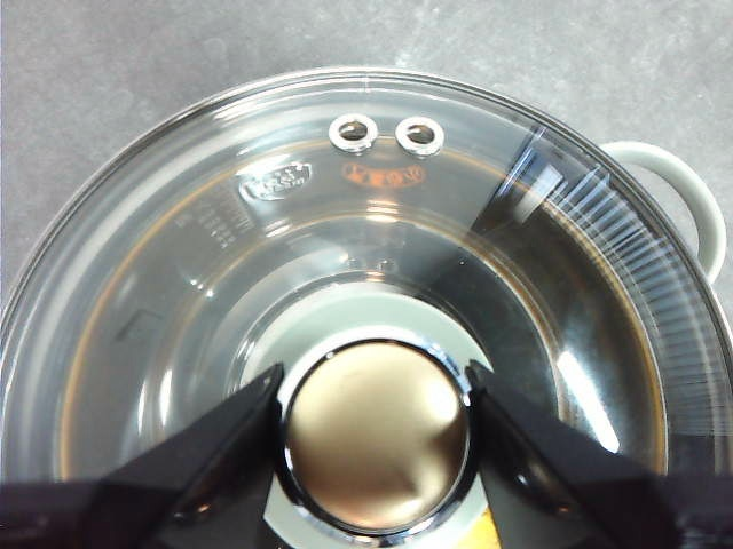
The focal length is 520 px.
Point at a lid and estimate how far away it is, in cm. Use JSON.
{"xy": [309, 208], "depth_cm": 16.9}
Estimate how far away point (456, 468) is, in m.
0.104
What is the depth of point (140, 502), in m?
0.064
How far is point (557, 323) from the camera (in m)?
0.169
